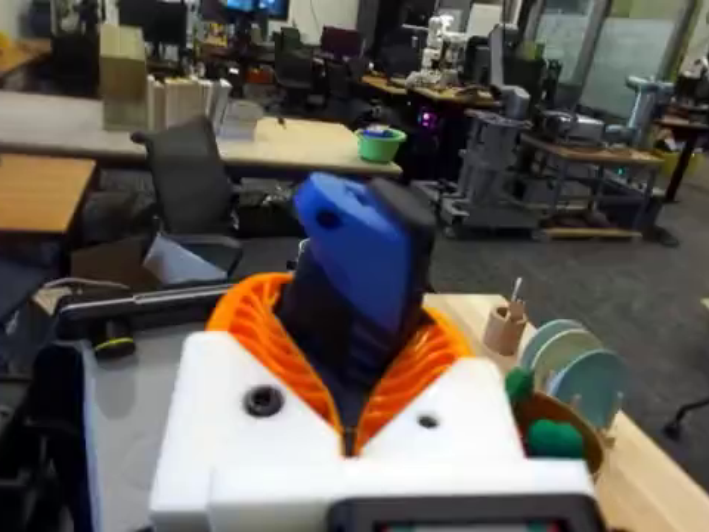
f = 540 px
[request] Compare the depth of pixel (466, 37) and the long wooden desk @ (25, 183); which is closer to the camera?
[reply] the long wooden desk @ (25, 183)
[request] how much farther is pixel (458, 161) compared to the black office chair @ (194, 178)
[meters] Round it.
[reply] 3.1 meters
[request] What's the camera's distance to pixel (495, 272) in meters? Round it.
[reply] 3.5 meters
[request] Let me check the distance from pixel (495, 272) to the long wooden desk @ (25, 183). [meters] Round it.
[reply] 2.8 meters
